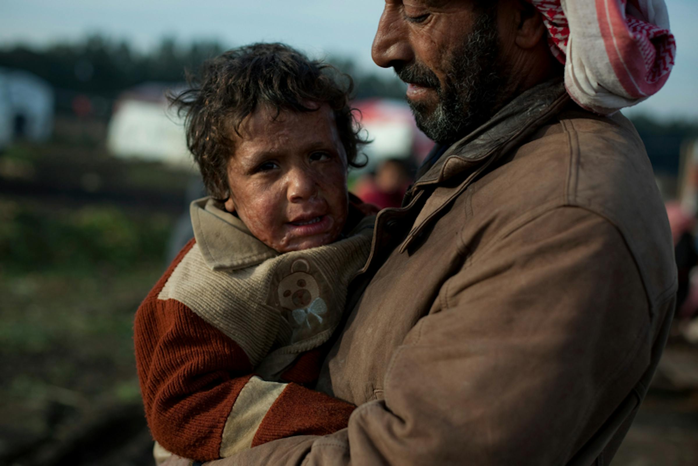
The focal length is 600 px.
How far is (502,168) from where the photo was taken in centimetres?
158

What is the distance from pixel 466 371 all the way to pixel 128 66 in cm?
5666

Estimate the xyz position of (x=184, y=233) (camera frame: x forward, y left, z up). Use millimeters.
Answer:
(5910, 1625, -1)

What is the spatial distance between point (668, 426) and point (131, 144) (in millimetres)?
29043

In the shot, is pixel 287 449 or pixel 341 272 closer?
pixel 287 449

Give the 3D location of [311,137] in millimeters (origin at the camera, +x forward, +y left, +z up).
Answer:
(2070, 129, 331)

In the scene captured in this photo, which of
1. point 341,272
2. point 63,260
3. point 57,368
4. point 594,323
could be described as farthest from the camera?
point 63,260

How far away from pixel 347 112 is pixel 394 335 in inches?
42.2

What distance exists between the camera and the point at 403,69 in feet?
6.43

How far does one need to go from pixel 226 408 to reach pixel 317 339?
36 centimetres

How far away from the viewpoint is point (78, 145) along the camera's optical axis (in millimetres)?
28312

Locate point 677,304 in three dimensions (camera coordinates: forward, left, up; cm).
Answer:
(912, -501, -109)

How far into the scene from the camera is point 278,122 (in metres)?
2.04

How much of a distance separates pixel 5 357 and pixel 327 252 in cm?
607

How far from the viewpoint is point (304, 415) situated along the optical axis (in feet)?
5.38

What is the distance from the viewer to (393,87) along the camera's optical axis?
57594 mm

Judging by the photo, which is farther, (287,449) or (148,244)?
(148,244)

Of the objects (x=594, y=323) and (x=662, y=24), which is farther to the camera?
(x=662, y=24)

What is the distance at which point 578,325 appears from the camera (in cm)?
122

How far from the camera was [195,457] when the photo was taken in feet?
5.79

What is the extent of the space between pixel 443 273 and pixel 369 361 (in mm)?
352

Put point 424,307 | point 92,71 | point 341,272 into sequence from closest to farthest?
1. point 424,307
2. point 341,272
3. point 92,71

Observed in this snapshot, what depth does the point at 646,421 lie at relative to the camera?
664 cm
